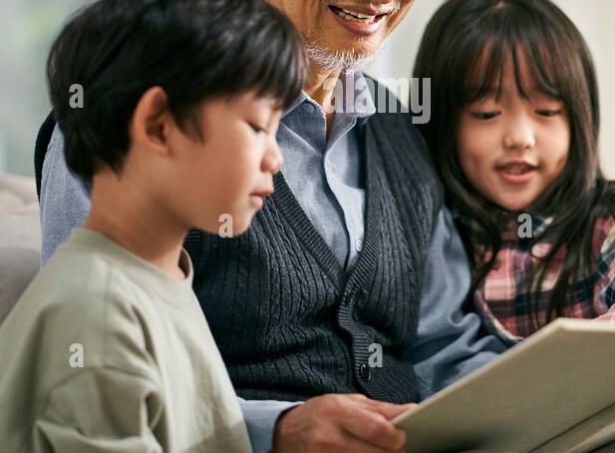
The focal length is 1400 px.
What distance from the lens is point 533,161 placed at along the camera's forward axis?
156 cm

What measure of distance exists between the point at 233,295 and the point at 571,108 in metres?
0.49

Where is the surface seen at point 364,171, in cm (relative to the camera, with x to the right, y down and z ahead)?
(6, -6, 151)

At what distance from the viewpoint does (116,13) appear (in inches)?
41.8

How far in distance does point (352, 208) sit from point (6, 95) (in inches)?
71.3

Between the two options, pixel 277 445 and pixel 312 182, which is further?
pixel 312 182

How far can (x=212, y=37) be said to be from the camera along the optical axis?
1.04 meters

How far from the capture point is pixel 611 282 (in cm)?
151

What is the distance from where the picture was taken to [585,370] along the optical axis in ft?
3.41

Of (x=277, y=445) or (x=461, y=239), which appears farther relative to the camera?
(x=461, y=239)

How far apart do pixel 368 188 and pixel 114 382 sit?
0.55m

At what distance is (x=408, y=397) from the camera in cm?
147

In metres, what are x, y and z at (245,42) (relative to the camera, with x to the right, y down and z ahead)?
(-0.05, -0.14, 1.05)

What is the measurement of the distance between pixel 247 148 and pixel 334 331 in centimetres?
40

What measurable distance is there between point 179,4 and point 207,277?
1.11 ft

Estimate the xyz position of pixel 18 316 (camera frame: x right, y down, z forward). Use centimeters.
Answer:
(-21, 6, 102)

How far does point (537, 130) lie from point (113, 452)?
76 cm

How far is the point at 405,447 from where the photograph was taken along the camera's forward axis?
109cm

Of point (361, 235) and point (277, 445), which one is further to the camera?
point (361, 235)

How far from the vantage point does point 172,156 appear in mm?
1041

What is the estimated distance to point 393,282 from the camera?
145cm
